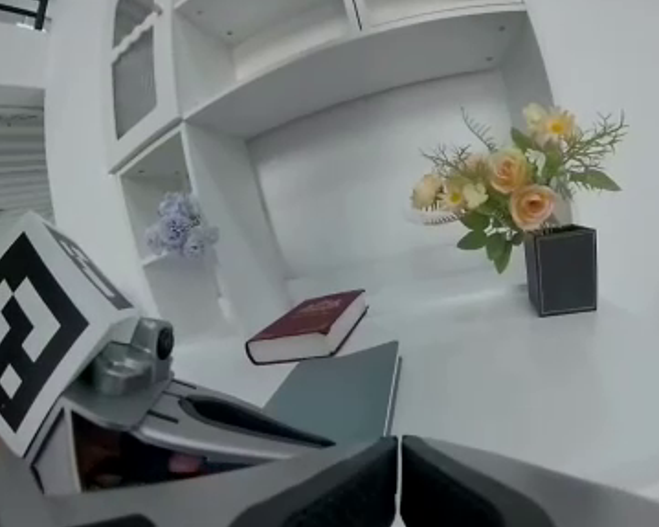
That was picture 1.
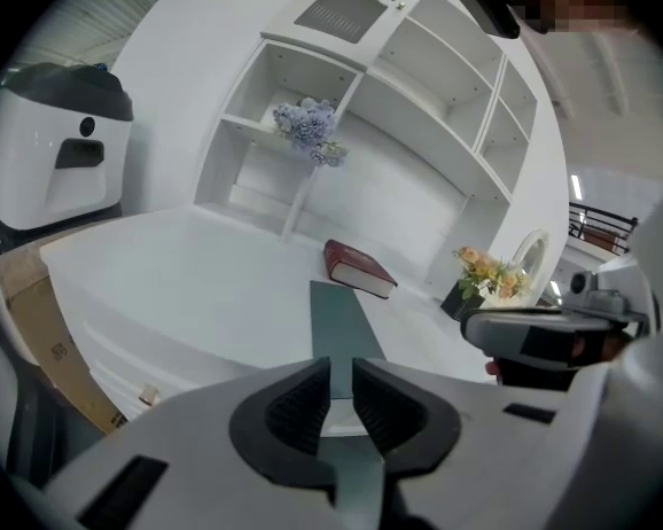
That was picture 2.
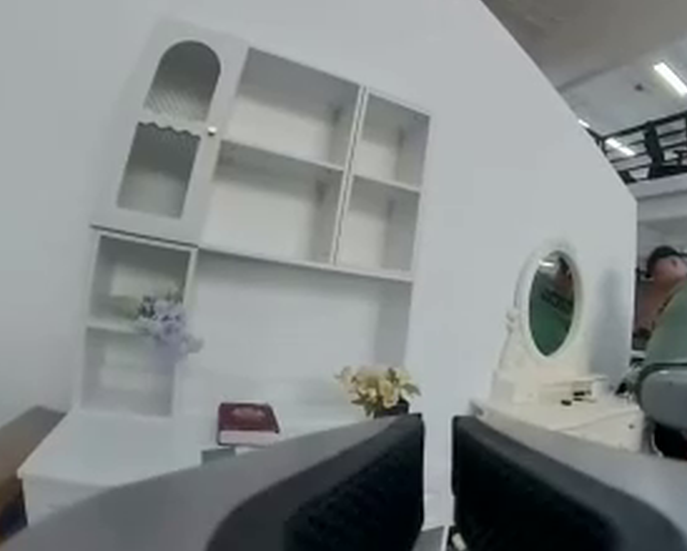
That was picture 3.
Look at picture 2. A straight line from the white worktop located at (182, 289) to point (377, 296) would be 14 inches long.
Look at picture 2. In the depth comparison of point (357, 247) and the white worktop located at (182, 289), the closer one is the white worktop located at (182, 289).
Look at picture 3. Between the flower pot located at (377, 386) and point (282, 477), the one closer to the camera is point (282, 477).
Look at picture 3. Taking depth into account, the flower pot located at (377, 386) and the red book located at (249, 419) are 15 inches apart.
